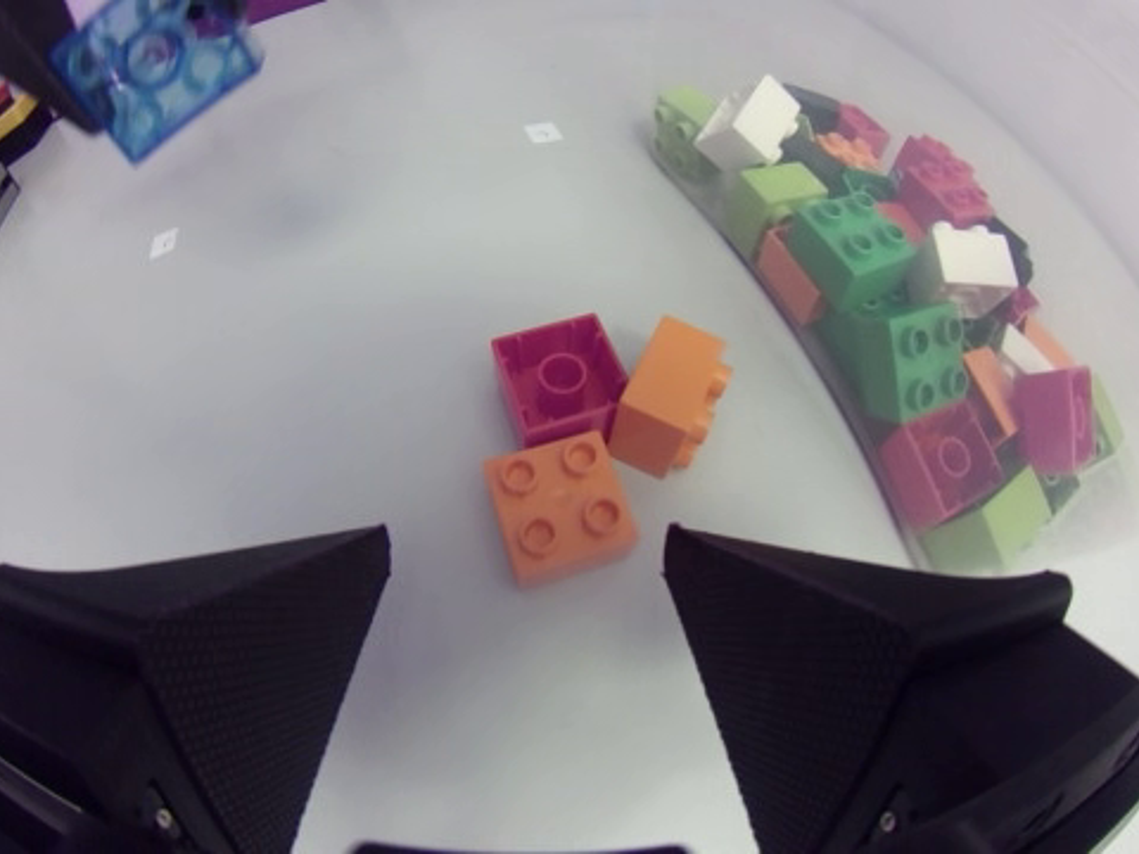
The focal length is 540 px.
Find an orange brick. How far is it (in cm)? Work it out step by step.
Position in the image: (551, 485)
Edge pixels: (542, 447), (580, 570)
Size in the image = √((580 - 542)² + (570 - 447)²) = 129 px
Actual size ≈ 3.2 cm
Distance from the camera = focal length × actual size / size in the image = 540 × 3.2 / 129 = 13.4 cm
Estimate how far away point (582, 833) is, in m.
0.104
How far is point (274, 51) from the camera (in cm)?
34.0
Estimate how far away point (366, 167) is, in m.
0.234
